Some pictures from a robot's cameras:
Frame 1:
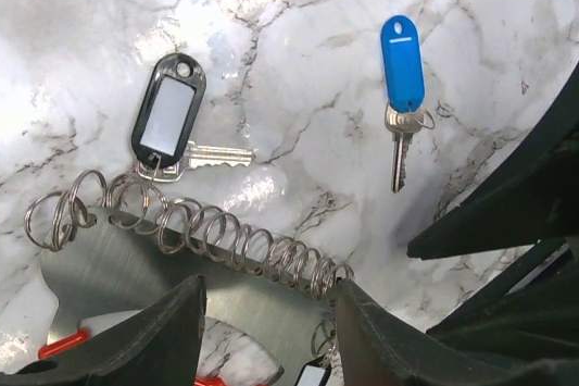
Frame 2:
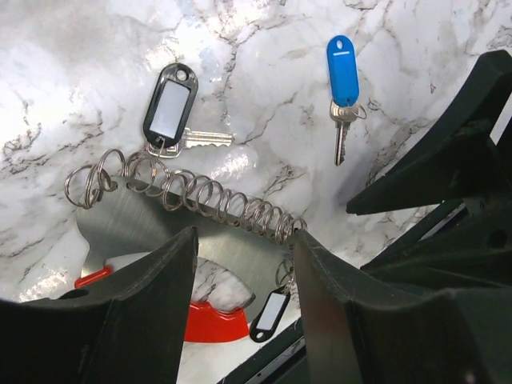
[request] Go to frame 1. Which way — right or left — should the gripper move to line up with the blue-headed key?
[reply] right
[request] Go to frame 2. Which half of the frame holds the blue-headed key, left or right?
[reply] right
